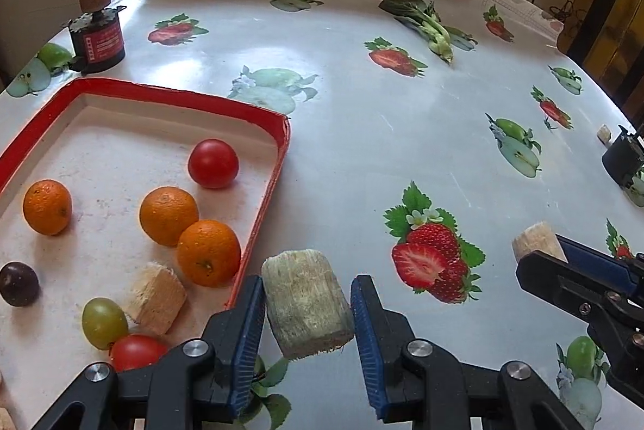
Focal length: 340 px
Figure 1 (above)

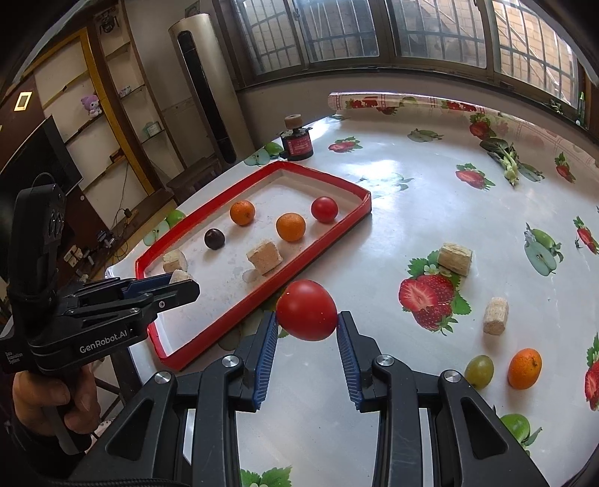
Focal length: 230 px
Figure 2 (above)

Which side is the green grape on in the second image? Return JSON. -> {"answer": "right"}
